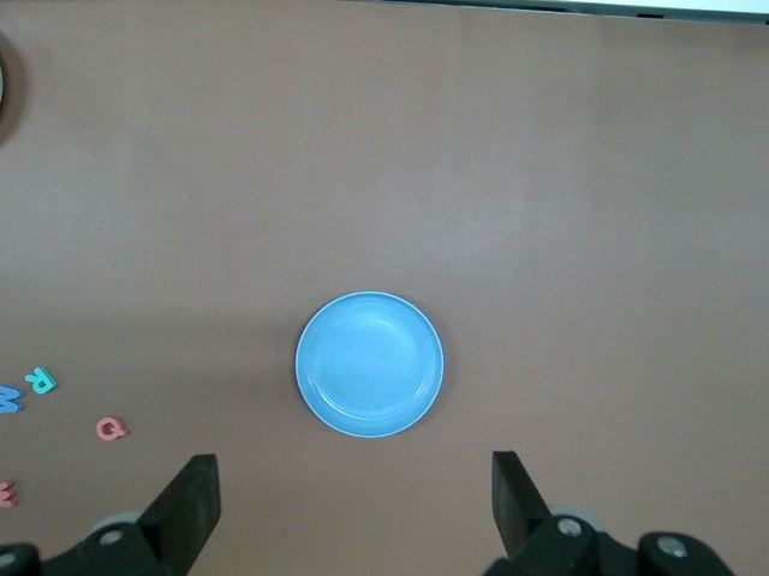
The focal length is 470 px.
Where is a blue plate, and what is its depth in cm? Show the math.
Position in the image: (369, 353)
Endpoints: (296, 364), (442, 364)
Apparent span = 442 - 296 = 146 px
Physical span ≈ 19.6 cm
Depth = focal length * physical span / apparent span = 470 * 19.6 / 146 = 63.1 cm
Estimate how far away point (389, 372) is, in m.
0.640
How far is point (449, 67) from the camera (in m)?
0.625
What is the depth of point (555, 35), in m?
0.623
